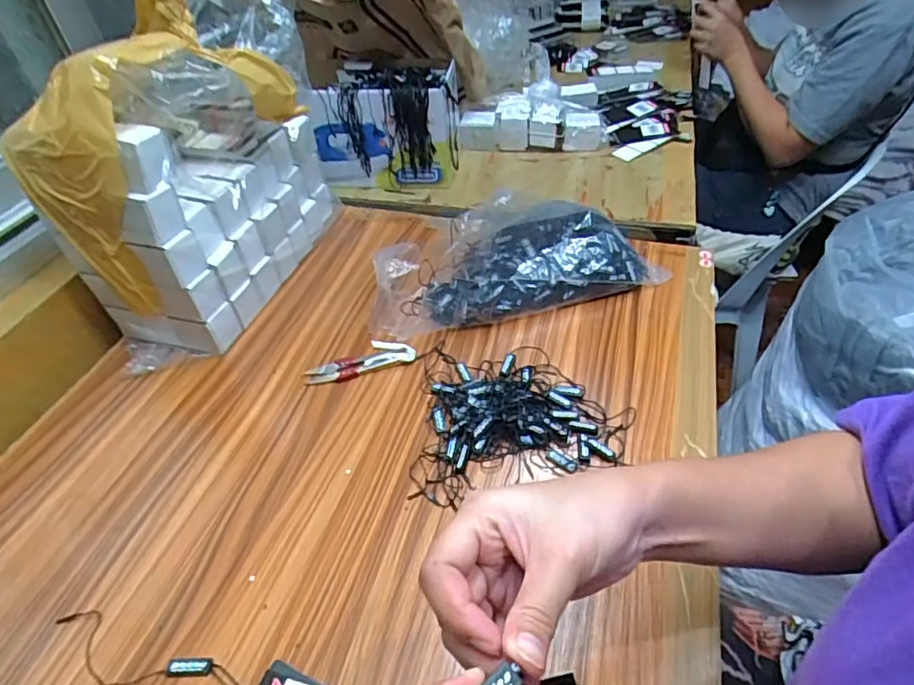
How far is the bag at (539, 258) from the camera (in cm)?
62.5
